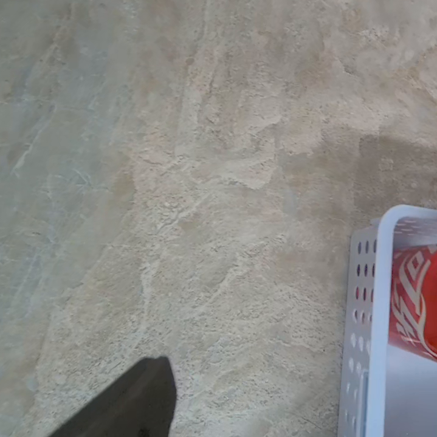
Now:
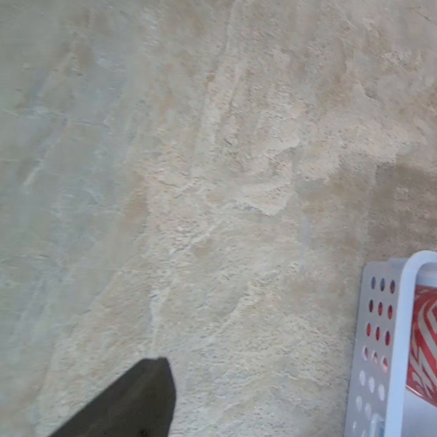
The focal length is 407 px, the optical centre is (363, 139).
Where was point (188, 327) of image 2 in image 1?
[179, 298]
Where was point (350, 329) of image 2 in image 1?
[342, 297]
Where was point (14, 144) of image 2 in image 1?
[4, 130]
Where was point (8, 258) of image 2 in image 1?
[2, 236]
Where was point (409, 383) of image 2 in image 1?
[393, 335]
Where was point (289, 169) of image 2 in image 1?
[272, 144]
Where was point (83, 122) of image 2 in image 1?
[69, 107]
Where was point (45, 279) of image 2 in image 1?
[38, 255]
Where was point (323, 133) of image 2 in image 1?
[304, 109]
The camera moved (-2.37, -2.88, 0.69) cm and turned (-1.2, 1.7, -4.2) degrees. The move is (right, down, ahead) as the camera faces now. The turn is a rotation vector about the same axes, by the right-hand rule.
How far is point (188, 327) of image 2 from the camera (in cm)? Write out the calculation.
Match in image 1: (179, 298)
Lens distortion: small, but non-square pixels can throw off triangulation
Estimated depth ≈ 25.3 cm
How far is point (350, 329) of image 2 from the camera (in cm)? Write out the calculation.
Match in image 1: (342, 297)
Lens distortion: small, but non-square pixels can throw off triangulation
Estimated depth ≈ 30.0 cm
